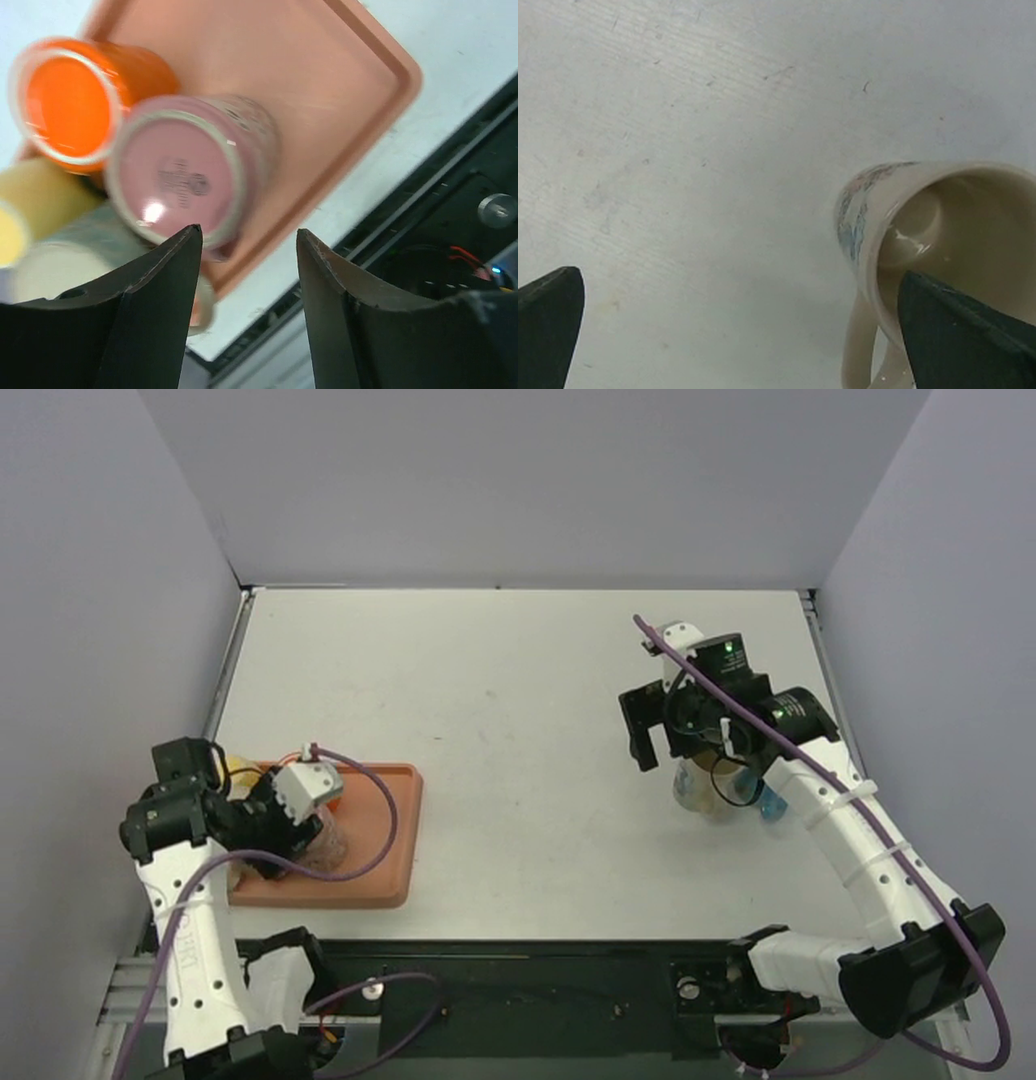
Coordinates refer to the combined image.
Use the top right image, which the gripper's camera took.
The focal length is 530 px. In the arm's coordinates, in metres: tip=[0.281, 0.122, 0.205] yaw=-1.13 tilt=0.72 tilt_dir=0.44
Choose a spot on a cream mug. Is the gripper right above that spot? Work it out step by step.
Cream mug: pixel (980, 229)
Where the gripper would land: (743, 199)
Error right in the picture ≈ 0.137 m
Error up in the picture ≈ -0.010 m
Picture right, in the arm's axes = (cos(yaw), sin(yaw)) = (cos(-1.13), sin(-1.13)) = (0.427, -0.904)
Picture up, in the arm's axes = (-sin(yaw), cos(yaw)) = (0.904, 0.427)
Move = error right * picture right + error up * picture up = 0.137 * (0.427, -0.904) + (-0.010) * (0.904, 0.427) = (0.049, -0.128) m
Target = tip + move = (0.281, 0.122) + (0.049, -0.128) = (0.330, -0.006) m
Length of the move = sqrt(0.049^2 + (-0.128)^2) = 0.137 m
Lined up (within 0.02 m)? 0.137 >= 0.02, so no
